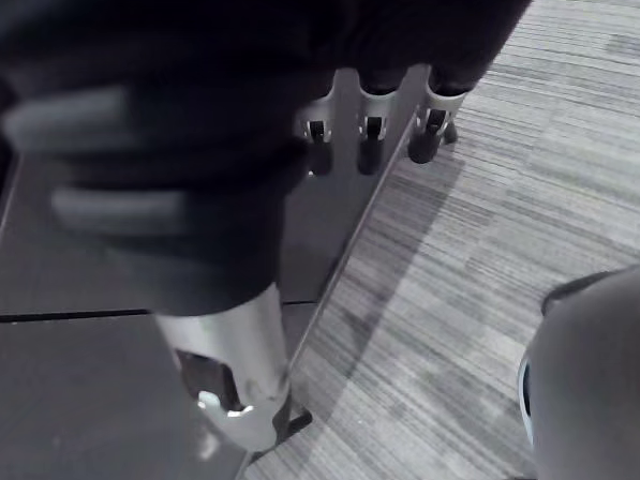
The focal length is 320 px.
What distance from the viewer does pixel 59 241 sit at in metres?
0.199

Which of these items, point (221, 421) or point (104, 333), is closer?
point (221, 421)

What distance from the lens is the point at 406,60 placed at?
67 millimetres

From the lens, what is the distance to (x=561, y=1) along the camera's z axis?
0.611 metres

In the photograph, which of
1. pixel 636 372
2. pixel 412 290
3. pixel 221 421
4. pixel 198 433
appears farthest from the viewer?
pixel 412 290

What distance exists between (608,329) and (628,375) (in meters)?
0.026

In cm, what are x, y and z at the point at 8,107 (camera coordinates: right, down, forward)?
(-15.1, -6.4, 15.5)

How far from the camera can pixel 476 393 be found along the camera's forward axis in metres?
0.568

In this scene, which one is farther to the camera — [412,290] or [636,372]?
[412,290]

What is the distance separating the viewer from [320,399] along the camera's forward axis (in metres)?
0.725

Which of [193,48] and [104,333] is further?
[104,333]

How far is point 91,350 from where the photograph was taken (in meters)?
0.242

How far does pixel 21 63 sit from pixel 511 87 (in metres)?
0.766

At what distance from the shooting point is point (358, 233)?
20.03 inches

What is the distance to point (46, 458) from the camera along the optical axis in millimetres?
241

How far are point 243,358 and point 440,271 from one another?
622 millimetres

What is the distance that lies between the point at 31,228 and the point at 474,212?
642 millimetres

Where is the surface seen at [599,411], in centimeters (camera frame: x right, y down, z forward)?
(14.7, 9.1, 16.5)

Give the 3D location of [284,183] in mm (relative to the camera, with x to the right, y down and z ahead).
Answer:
(-7, -11, 61)

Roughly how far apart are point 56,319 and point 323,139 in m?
0.215

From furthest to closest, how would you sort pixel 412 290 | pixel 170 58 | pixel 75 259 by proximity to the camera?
1. pixel 412 290
2. pixel 75 259
3. pixel 170 58

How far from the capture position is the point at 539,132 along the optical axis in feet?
1.950
